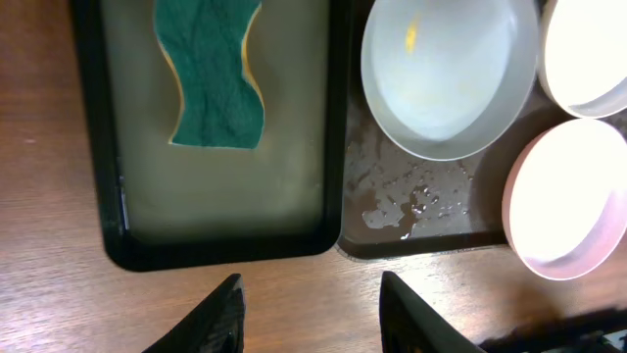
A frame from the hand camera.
wrist view, how much up or down to line the jaws with the sponge (m)? Roughly is fine.
Answer: up 0.07 meters
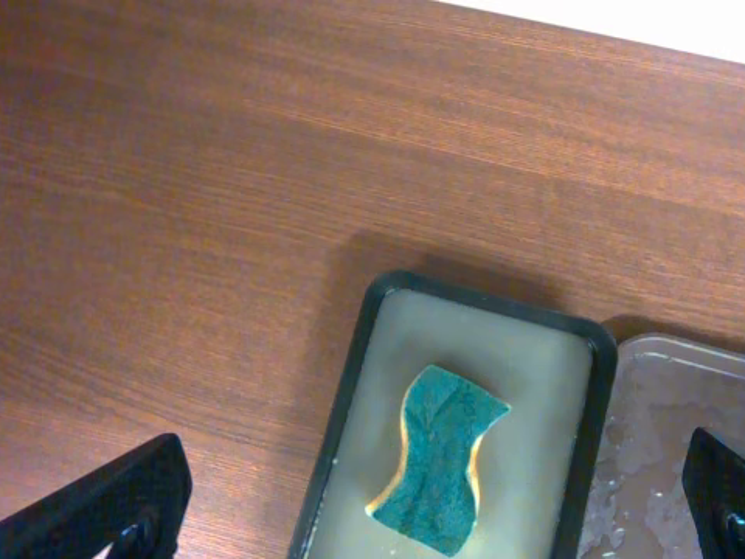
wrist view, how much up or down to line the jaws with the green sponge (m)? Roughly is fine.
Answer: down 0.22 meters
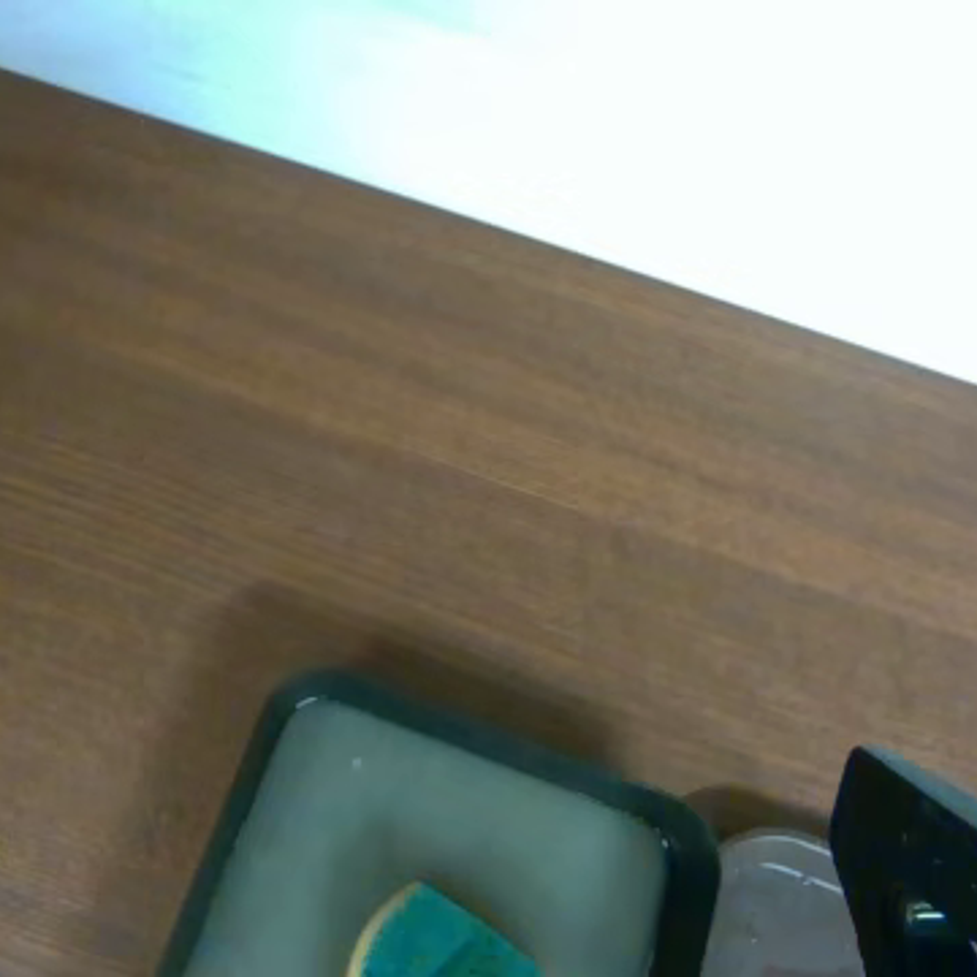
wrist view, how much up or down to line the jaws with the green sponge (m)? Roughly is fine.
Answer: down 0.22 meters
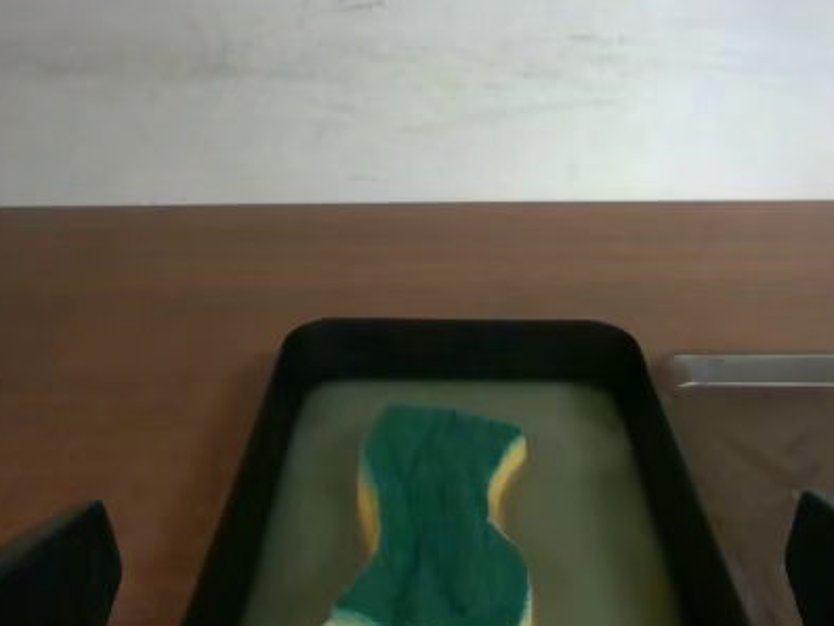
wrist view, how much up or down to line the jaws with the sponge (m)? Roughly is fine.
Answer: down 0.13 meters
